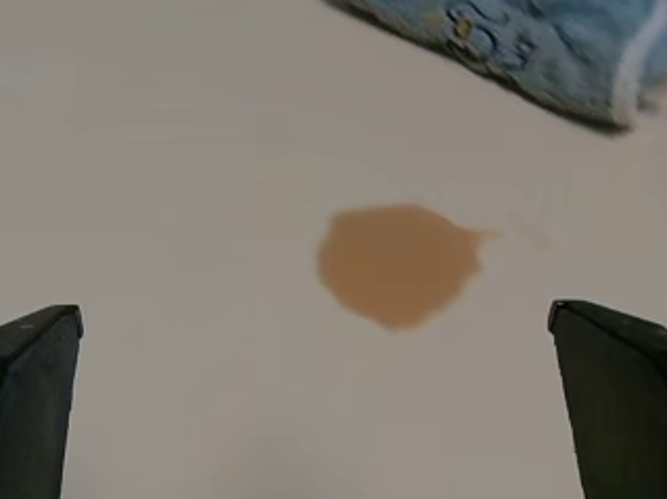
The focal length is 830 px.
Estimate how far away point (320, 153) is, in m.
0.316
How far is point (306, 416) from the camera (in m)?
0.236
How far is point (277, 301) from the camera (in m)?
0.262
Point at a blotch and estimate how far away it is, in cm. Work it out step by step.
Position in the image: (400, 262)
Edge pixels: (327, 232), (461, 291)
Size in pixels = sqrt((461 - 327)^2 + (291 - 232)^2) = 146 px
Real size: about 5.0 cm
Distance = focal length * real size / size in pixels = 830 * 5.0 / 146 = 28.4 cm
